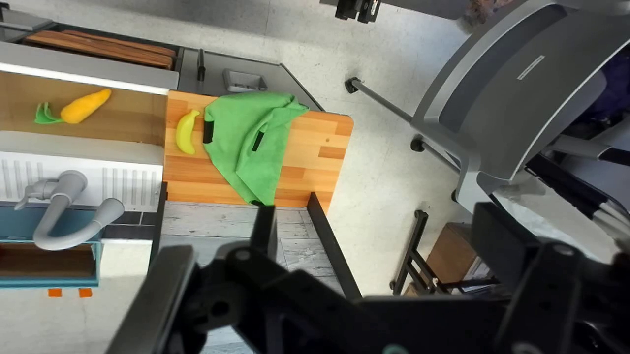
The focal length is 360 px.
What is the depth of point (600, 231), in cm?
92.7
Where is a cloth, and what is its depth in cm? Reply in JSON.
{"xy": [250, 117], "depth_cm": 73.6}
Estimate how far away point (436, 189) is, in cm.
161.9
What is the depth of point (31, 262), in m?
0.636
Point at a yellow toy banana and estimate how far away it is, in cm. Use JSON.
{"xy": [187, 122], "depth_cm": 70.1}
